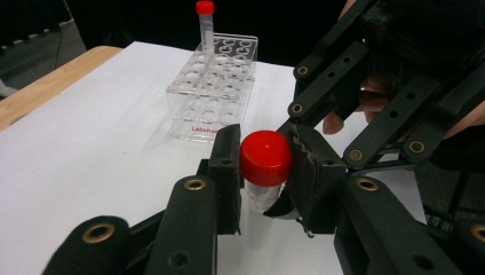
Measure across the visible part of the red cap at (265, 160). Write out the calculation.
Actual span: about 2.0 cm
Edges: (265, 131), (265, 186)
Apparent span = 186 - 131 = 55 px
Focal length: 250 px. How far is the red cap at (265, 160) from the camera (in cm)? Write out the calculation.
Distance from the camera = focal length * actual span / apparent span = 250 * 2.0 / 55 = 9.1 cm
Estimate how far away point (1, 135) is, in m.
0.308
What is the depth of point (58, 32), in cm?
200.4
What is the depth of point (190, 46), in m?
1.158
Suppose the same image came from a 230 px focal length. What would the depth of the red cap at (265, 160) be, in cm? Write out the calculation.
Distance from the camera = focal length * actual span / apparent span = 230 * 2.0 / 55 = 8.4 cm
